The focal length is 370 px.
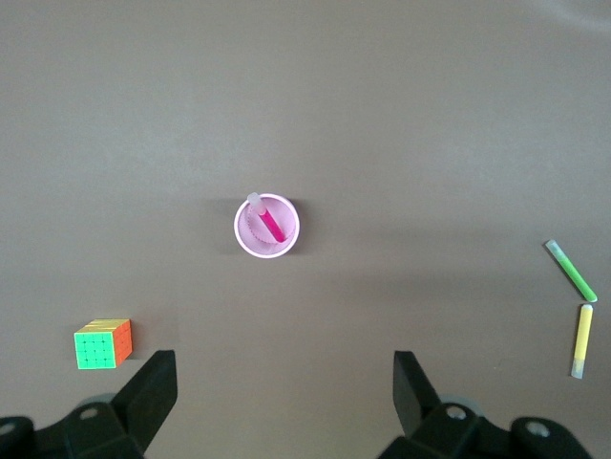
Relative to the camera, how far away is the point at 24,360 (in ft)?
2.071

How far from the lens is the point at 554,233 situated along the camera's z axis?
623 mm

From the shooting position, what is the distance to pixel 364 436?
2.169 ft

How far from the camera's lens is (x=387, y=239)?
0.619 meters

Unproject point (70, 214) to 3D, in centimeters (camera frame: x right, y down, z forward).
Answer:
(-39.2, -3.1, 60.4)

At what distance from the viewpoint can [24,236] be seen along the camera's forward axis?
607mm

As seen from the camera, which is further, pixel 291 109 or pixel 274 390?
pixel 274 390

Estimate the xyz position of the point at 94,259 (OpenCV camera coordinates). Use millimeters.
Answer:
(-358, 43, 613)

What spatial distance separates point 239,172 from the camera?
60.1 cm

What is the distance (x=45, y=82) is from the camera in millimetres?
579

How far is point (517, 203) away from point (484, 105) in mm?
170

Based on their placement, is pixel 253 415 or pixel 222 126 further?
pixel 253 415

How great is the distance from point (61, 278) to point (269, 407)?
0.418 m

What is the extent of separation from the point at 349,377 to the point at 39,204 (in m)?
0.596

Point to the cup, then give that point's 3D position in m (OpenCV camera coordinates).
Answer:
(266, 249), at (-0.063, 0.023, 0.563)

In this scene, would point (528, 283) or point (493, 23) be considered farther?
point (528, 283)

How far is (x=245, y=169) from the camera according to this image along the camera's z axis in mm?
600

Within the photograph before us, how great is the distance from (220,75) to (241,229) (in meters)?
0.253
